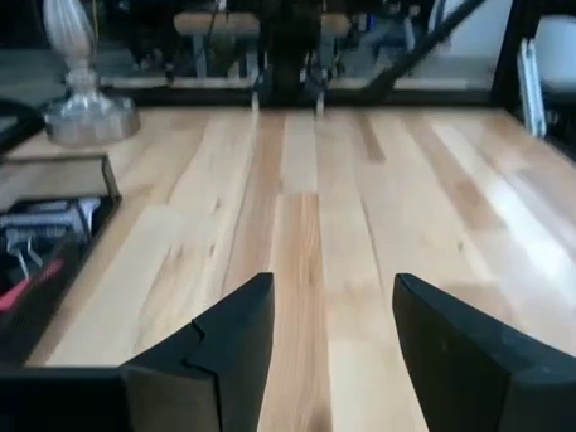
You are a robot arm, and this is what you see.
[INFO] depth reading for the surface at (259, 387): 3.3 inches
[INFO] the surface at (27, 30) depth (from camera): 178.3 inches
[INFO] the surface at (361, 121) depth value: 24.8 inches
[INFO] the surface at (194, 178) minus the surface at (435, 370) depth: 15.3 inches
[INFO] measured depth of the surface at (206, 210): 15.9 inches
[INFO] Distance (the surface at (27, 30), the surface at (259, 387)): 222.9 inches
